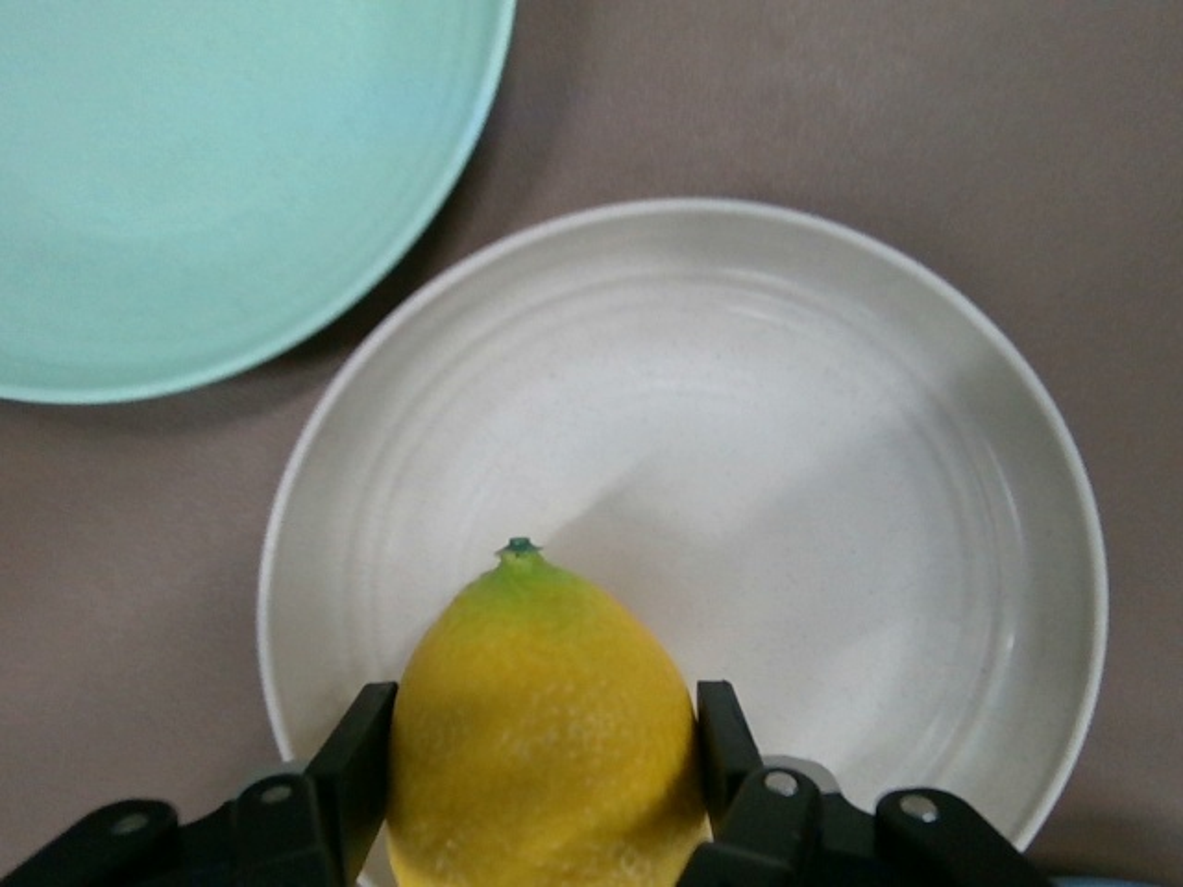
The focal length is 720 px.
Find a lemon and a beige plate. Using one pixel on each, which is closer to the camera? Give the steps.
Lemon: pixel (542, 721), depth ≈ 11.8 cm
Beige plate: pixel (886, 557), depth ≈ 17.2 cm
Compare the depths: 11.8 < 17.2
Answer: lemon
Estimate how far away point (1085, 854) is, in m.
0.191
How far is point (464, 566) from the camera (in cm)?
17.3
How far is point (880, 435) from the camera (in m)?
0.168
